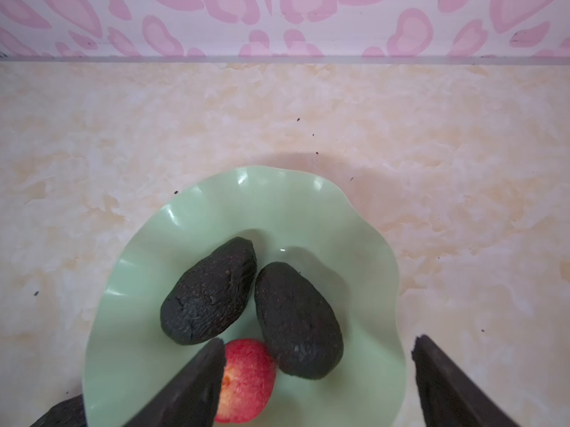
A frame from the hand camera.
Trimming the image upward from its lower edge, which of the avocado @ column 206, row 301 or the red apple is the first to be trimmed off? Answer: The red apple
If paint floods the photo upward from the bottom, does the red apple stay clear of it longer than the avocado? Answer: No
